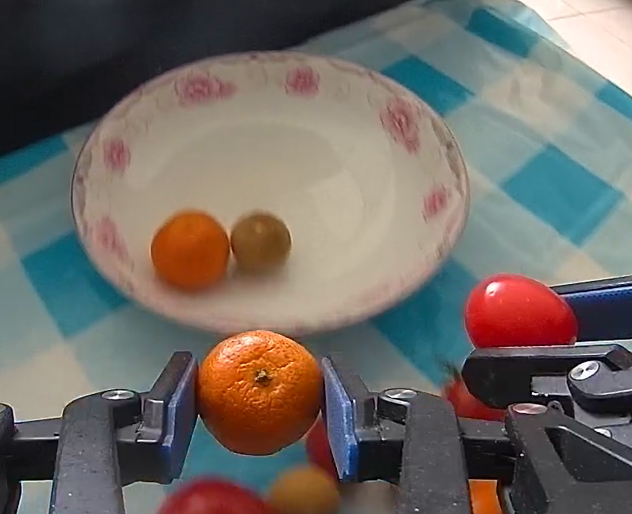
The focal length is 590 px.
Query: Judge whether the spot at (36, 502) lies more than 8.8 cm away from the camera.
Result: yes
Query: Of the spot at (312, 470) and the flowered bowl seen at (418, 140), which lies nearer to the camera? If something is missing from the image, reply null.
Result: the spot at (312, 470)
